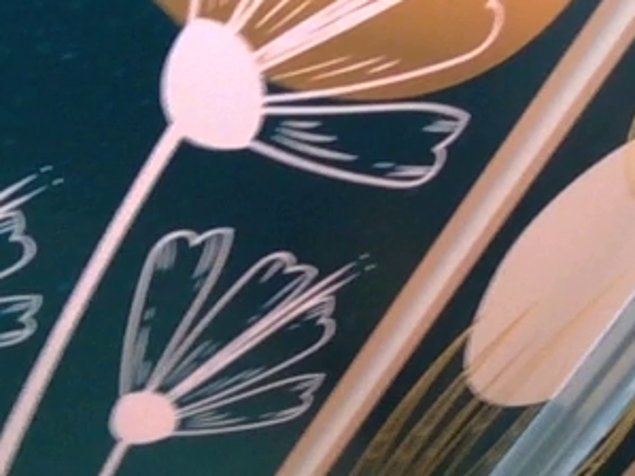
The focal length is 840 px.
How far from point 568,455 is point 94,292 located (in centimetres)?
45.8

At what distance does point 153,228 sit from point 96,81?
69mm

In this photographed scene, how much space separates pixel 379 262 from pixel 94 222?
0.519ft

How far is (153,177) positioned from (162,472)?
0.181 metres

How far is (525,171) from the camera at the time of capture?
46.7 centimetres

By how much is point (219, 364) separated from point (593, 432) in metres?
0.377

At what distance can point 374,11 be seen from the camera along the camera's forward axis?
35.2 centimetres

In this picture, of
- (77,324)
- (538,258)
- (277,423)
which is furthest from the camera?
(538,258)

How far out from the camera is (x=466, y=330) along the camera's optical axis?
1.745 feet

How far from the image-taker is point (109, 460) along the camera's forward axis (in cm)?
42.2

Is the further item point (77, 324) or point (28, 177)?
point (77, 324)

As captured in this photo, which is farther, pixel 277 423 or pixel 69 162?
pixel 277 423

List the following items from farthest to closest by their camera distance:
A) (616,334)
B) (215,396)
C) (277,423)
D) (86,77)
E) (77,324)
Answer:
(616,334) > (277,423) > (215,396) > (77,324) > (86,77)

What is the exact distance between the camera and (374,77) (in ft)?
1.220

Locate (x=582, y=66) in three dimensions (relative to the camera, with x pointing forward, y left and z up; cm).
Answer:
(44.1, -14.1, 9.1)

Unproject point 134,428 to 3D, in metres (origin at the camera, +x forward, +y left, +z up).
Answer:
(0.418, 0.088, -0.093)

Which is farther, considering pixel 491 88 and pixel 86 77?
pixel 491 88

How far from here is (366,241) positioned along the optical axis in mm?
430

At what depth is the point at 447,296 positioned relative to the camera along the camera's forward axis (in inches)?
19.56

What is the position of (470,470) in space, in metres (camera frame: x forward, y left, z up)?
(0.662, -0.124, -0.189)

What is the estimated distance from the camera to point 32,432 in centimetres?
38.4

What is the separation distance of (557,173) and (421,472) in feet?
0.850

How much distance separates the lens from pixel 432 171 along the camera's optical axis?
426 mm
